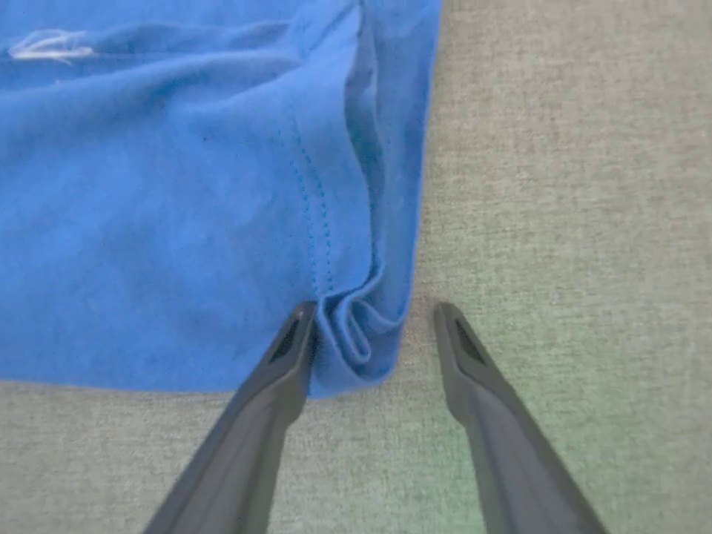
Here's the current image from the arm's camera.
**Question:** i need the depth for the surface at <557, 85>
Measure in centimetres.
**Answer:** 10.0 cm

**Question:** the depth at the surface at <156, 452> in centimetres?
**Answer:** 10.0 cm

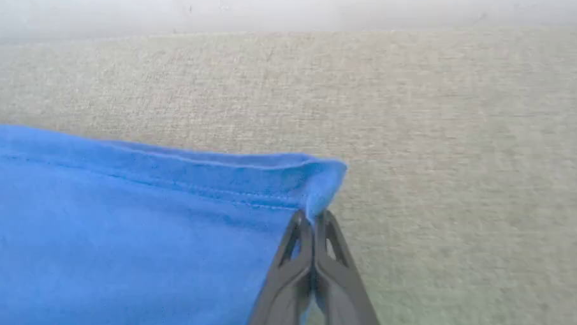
**Question:** i need the depth for the surface at <537, 67>
Measure in centimetres.
**Answer:** 18.6 cm

**Question:** the depth at the surface at <272, 161> in centimetres?
**Answer:** 15.8 cm

